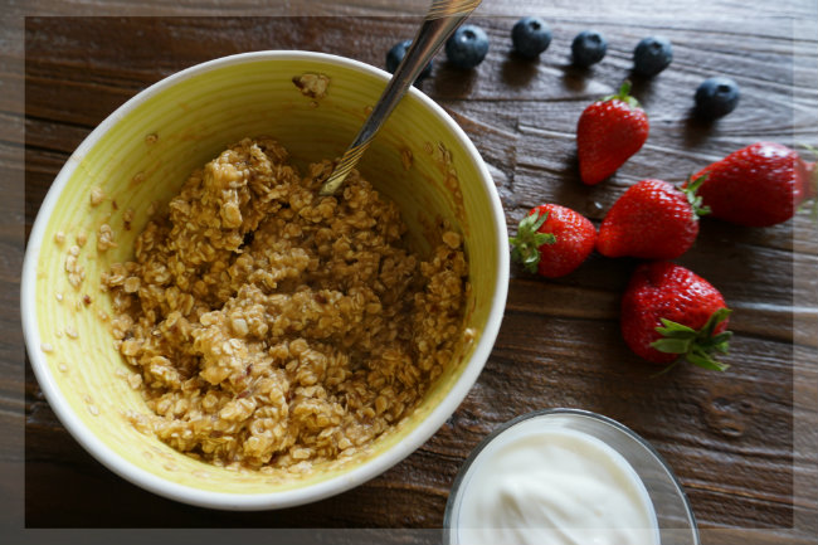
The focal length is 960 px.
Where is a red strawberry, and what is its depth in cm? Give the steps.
Pixel: (756, 185)
Opposite edges: (700, 195), (813, 174)
Apparent size = √((813 − 700)² + (195 − 174)²) = 115 px
Real size ≈ 4.5 cm
Distance from the camera = focal length × real size / apparent size = 960 × 4.5 / 115 = 37.6 cm
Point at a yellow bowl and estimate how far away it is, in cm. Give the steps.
Pixel: (161, 169)
Opposite edges: (33, 365), (459, 131)
Apparent size = √((459 − 33)² + (365 − 131)²) = 486 px
Real size ≈ 16.3 cm
Distance from the camera = focal length × real size / apparent size = 960 × 16.3 / 486 = 32.2 cm
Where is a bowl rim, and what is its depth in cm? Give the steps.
Pixel: (266, 496)
Opposite edges: (28, 353), (507, 269)
Apparent size = √((507 − 28)² + (353 − 269)²) = 486 px
Real size ≈ 14.6 cm
Distance from the camera = focal length × real size / apparent size = 960 × 14.6 / 486 = 28.8 cm
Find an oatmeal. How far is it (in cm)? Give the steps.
Pixel: (281, 315)
Opposite edges: (112, 317), (462, 310)
Apparent size = √((462 − 112)² + (317 − 310)²) = 350 px
Real size ≈ 12.2 cm
Distance from the camera = focal length × real size / apparent size = 960 × 12.2 / 350 = 33.5 cm
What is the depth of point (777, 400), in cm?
36.5
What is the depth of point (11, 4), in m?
0.393
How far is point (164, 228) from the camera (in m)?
0.347
